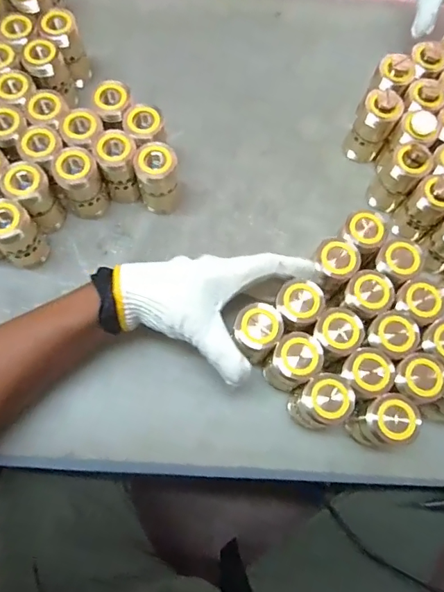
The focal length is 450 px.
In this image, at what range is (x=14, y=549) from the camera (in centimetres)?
48.9

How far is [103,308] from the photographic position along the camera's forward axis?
14.29 inches

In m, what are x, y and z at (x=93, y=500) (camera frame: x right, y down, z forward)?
(-0.147, 0.234, 0.512)

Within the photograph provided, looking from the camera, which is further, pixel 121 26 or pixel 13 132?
pixel 121 26

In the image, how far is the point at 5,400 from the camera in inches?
13.90

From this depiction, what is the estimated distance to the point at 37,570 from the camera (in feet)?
1.56

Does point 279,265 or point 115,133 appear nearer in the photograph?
point 279,265

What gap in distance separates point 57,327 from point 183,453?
16.1 centimetres

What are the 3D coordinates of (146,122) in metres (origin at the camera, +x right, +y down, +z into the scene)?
(-0.075, -0.174, 0.448)

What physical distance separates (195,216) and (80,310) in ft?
0.58

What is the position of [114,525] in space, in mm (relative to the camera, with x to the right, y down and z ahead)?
(-124, 263, 514)

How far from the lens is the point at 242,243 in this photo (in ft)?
1.59

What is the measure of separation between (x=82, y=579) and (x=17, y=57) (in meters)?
0.56

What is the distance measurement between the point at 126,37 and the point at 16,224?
0.33 metres

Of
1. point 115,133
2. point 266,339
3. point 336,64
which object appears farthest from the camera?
point 336,64

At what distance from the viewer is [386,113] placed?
0.46 m

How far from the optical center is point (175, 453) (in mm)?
410

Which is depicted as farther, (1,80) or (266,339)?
(1,80)

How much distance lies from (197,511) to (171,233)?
3.059 feet

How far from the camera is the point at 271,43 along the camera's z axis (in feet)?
1.92

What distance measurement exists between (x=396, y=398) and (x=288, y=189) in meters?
0.26

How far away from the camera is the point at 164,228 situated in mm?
479

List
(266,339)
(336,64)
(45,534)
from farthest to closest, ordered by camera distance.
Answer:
(336,64) → (45,534) → (266,339)
